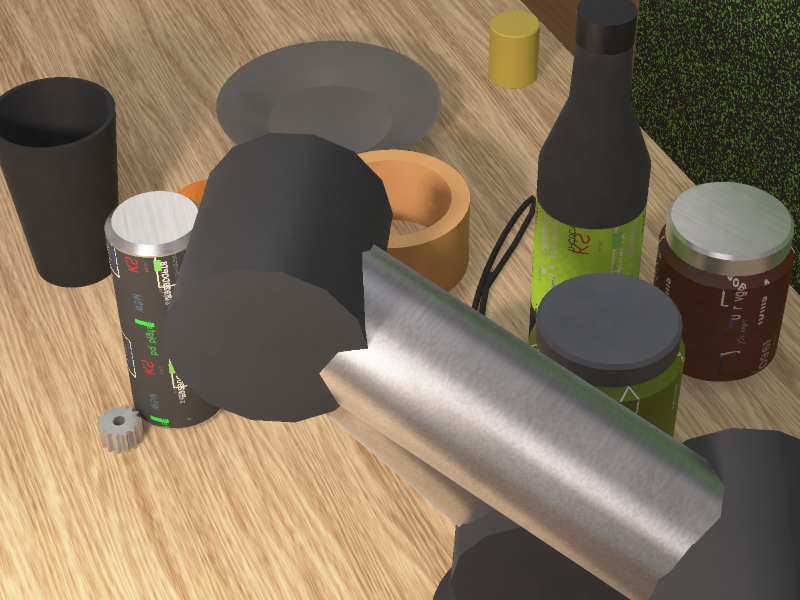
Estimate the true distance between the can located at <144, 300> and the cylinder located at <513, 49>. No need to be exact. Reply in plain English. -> The distance is about 16 inches.
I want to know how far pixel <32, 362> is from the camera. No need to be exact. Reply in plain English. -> Maybe 38 inches.
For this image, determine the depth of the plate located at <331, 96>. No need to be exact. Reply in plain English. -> The depth is 45 inches.
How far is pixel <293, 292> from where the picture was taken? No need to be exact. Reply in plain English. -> It's 23 inches away.
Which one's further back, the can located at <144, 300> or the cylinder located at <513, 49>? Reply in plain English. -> The cylinder, I'd say.
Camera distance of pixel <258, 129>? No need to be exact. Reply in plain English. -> I'd say 44 inches.
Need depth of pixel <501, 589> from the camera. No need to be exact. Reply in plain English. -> About 27 inches from the camera.
